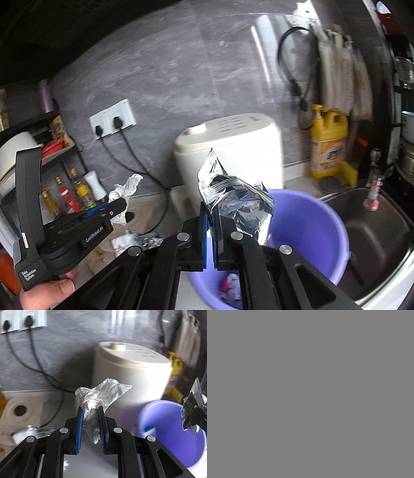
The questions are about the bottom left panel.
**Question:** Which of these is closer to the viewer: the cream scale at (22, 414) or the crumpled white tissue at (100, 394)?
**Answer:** The crumpled white tissue.

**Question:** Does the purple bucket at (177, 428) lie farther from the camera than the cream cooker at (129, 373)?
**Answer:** Yes.

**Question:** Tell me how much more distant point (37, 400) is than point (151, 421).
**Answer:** 0.102 meters.

